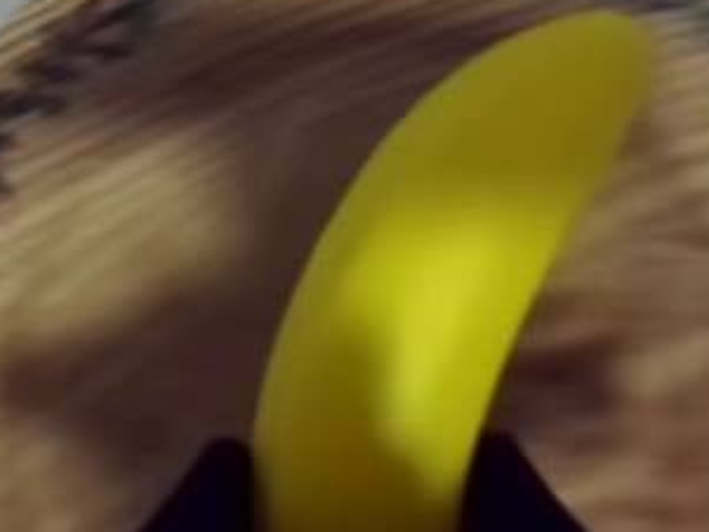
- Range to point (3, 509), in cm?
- Around 24.2 cm.
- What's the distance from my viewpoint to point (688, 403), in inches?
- Roughly 9.4 in from the viewpoint.
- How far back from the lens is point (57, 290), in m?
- 0.243 m from the camera.
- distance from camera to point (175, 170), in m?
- The camera is 0.242 m from point (175, 170).
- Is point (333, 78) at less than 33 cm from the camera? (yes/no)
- Yes
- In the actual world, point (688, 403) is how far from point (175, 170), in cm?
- That's roughly 15.3 cm.
